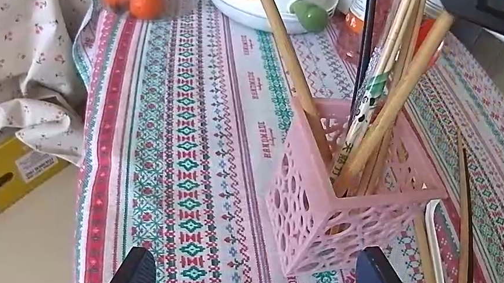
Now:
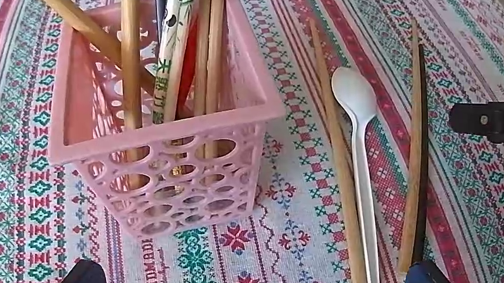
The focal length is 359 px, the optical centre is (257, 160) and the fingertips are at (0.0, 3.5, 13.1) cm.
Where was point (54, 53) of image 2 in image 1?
[188, 106]
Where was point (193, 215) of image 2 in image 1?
[338, 259]
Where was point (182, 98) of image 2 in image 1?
[356, 178]
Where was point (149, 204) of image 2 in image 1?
[328, 246]
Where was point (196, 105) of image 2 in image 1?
[362, 185]
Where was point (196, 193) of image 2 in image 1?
[358, 242]
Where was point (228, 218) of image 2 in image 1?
[352, 265]
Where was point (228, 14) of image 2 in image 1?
[399, 125]
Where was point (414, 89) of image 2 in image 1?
[461, 183]
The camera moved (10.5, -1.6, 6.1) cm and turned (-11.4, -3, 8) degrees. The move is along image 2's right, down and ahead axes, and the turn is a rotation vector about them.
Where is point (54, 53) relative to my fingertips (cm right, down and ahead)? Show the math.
Same point in image 1: (188, 106)
Lens distortion: too large to triangulate
Depth ≈ 24.5 cm
Right of the camera ≈ -16.3 cm
Down from the camera ≈ -8.6 cm
Offset = (right, down, depth) - fingertips = (-16.3, -8.6, 24.5) - (0.0, 3.5, 13.1) = (-16.3, -12.1, 11.4) cm
Between the fingers? no
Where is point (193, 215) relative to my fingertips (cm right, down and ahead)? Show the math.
Same point in image 1: (338, 259)
Lens distortion: small
With the camera's turn undone = (338, 259) rotated by (11.4, 3, -8) degrees = (363, 173)
Disparity in x = 363 - 193 = 170 px
Pixels from centre = 363 - 257 = 106 px
Depth = (focal length × move right - pixels from centre × move ahead) / disparity = (359 × 10.5 - 106 × 6.1) / 170 = (3769.5 - 646.6) / 170 = 3122.9 / 170 = 18.4 cm
Right of the camera = (x - centre x) × depth / focal length = (193 - 257) × 18.4 / 359 = -3.3 cm
Down from the camera = (y - centre y) × depth / focal length = (215 - 160) × 18.4 / 359 = 2.8 cm
Offset = (right, down, depth) - fingertips = (-3.3, 2.8, 18.4) - (0.0, 3.5, 13.1) = (-3.3, -0.7, 5.3) cm
Between the fingers? no
